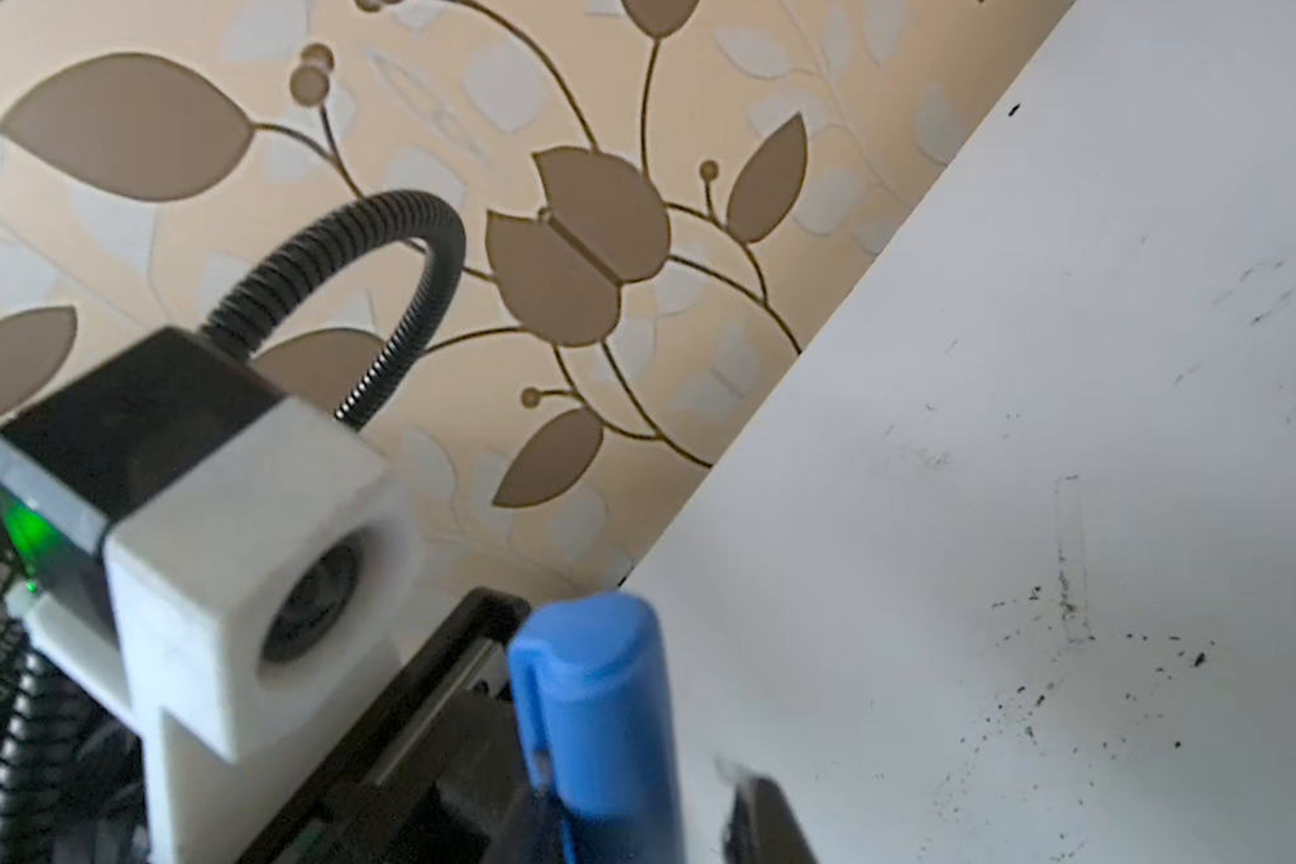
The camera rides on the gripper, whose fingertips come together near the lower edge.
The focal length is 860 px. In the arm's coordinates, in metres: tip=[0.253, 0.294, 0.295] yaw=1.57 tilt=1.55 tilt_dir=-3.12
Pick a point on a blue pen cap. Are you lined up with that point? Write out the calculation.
Blue pen cap: at (593, 699)
Going straight down, the gripper lands at: (635, 829)
Gap right in the image: about 0.014 m, after correcting for the viewing angle (in raw pixels, the point is left of the landing spot)
Gap up in the image: about -0.004 m
Image right, in the arm's axes = (cos(yaw), sin(yaw)) = (cos(1.57), sin(1.57)) = (0.001, 1.000)
Image up, in the arm's axes = (-sin(yaw), cos(yaw)) = (-1.000, 0.001)
Move = gap right * image right + gap up * image up = 0.014 * (0.001, 1.000) + (-0.004) * (-1.000, 0.001) = (0.004, 0.014) m
Goal = tip + move = (0.253, 0.294) + (0.004, 0.014) = (0.257, 0.308) m
Length of the move = sqrt(0.004^2 + 0.014^2) = 0.015 m
Lined up (within 0.02 m)? 0.015 < 0.02, so yes
